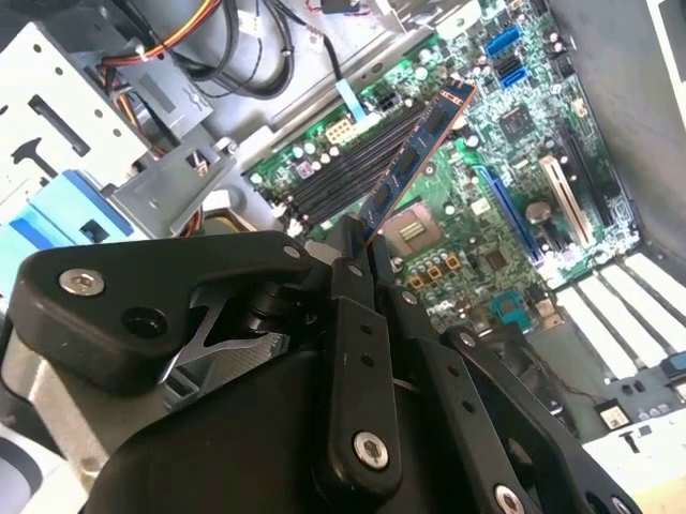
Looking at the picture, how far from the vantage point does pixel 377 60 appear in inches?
12.15

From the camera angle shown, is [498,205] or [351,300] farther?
[498,205]

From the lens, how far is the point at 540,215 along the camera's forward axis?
0.35 meters

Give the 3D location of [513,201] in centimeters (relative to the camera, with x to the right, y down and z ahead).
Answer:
(14.1, -4.5, 34.7)

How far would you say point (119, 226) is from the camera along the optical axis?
0.20m

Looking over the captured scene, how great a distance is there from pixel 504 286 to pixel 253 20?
11.78 inches

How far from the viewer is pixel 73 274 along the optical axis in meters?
0.07

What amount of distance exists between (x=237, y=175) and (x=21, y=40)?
19.0cm

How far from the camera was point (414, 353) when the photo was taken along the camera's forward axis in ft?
0.31

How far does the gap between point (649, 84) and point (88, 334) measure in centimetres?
28.3

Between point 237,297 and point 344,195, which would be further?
point 344,195

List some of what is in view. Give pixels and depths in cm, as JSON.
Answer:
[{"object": "ram", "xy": [413, 161], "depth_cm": 15.4}]

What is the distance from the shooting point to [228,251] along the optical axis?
0.10 metres

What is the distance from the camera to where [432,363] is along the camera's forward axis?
9.0 cm

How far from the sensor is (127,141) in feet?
0.61

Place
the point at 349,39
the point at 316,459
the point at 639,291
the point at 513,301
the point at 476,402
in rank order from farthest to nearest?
the point at 513,301 → the point at 639,291 → the point at 349,39 → the point at 476,402 → the point at 316,459

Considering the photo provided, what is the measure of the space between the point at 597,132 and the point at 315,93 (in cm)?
21.6

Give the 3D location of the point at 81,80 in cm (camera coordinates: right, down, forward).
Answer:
(-10.8, -7.3, 17.3)
